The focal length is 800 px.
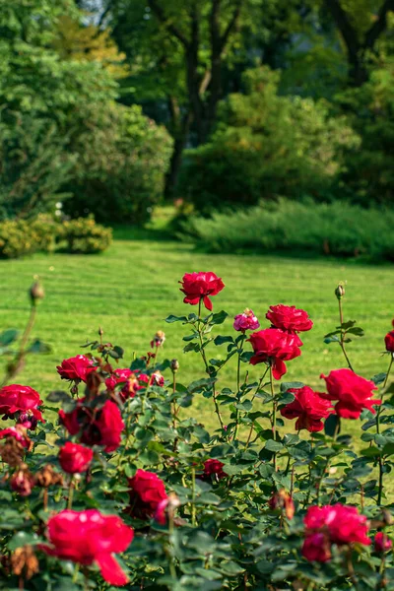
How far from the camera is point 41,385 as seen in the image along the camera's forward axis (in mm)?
5848

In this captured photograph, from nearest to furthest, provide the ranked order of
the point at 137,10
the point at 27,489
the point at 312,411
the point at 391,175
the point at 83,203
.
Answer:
the point at 27,489 → the point at 312,411 → the point at 391,175 → the point at 83,203 → the point at 137,10

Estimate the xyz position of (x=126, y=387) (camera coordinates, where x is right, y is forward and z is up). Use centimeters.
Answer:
(-18, 206, -24)

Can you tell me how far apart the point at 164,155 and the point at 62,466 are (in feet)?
69.7

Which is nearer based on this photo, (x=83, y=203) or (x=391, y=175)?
(x=391, y=175)

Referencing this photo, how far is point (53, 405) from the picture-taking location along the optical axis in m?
5.69

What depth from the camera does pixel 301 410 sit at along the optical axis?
2.34 metres

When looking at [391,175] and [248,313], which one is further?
[391,175]

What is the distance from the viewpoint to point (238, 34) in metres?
29.3

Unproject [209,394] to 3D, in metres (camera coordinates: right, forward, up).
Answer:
(0.04, 2.59, -0.32)

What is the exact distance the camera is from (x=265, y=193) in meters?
18.6

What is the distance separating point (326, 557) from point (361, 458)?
33.1 inches

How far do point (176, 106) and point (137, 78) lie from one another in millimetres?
2846

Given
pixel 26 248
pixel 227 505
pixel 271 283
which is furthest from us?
pixel 26 248

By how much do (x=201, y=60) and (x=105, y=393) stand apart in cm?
3282

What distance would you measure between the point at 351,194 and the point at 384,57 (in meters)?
7.43

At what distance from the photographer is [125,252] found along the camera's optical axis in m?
15.7

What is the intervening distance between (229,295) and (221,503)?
8.32 m

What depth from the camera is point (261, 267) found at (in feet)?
43.5

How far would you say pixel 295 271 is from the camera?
12742 millimetres

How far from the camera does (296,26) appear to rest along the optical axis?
97.8 feet

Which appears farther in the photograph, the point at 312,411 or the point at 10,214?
the point at 10,214

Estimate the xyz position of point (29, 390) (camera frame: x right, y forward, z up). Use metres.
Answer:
(-0.49, 2.33, -0.28)
